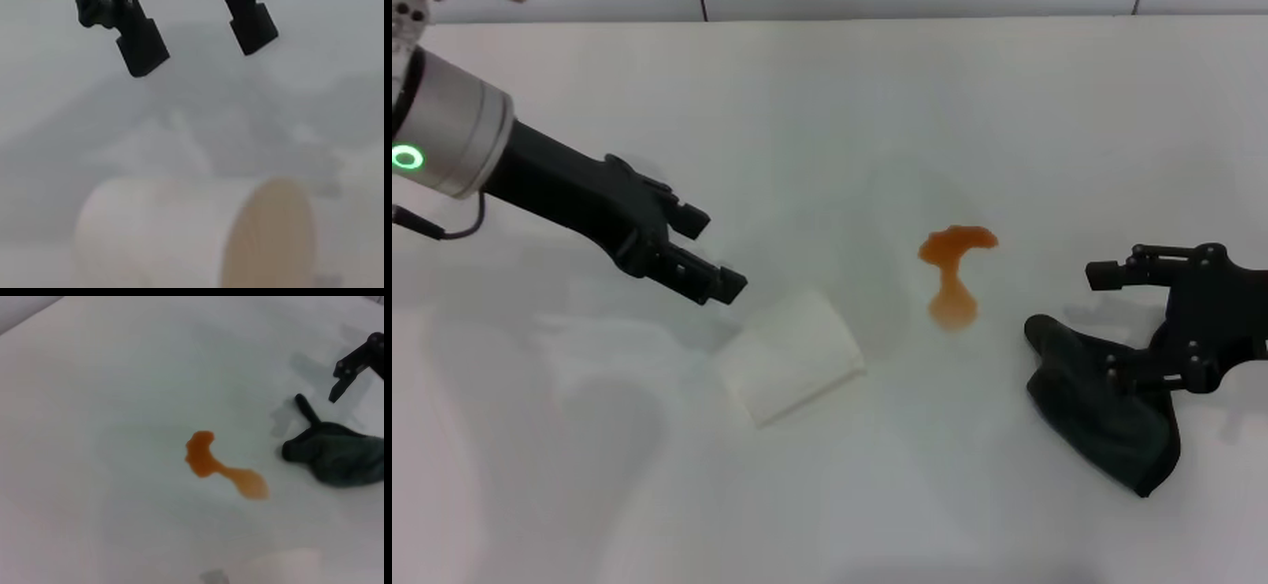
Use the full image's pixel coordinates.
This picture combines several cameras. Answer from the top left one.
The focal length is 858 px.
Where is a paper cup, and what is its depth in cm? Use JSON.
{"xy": [202, 263], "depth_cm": 31.1}
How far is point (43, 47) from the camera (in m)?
0.657
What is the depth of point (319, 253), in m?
0.401
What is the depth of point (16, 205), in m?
0.463
